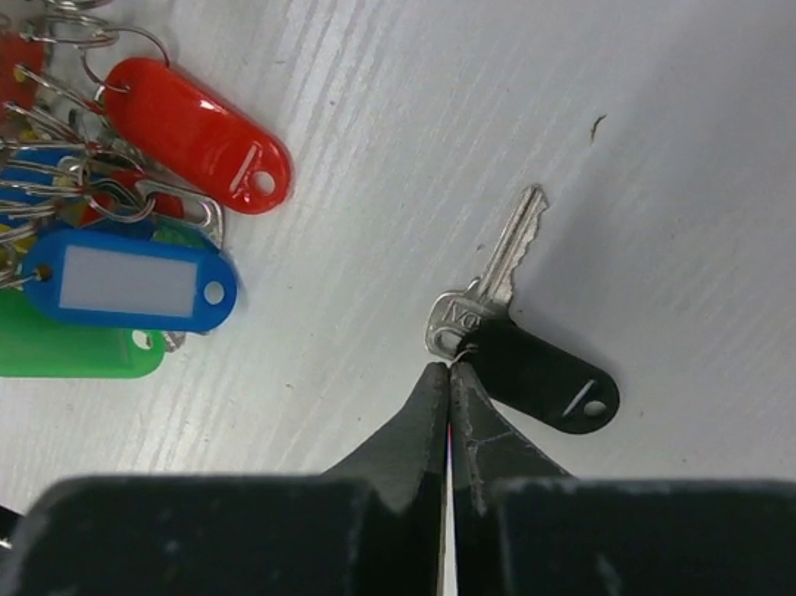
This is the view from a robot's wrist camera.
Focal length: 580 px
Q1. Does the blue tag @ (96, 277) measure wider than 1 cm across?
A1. Yes.

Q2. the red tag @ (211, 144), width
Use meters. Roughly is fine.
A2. 0.02 m wide.

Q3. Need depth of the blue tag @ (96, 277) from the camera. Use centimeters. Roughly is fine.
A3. Somewhere near 13 cm.

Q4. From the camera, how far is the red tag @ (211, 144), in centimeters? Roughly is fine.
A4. Its depth is about 14 cm.

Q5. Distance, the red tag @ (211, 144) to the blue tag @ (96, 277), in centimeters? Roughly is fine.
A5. ~4 cm

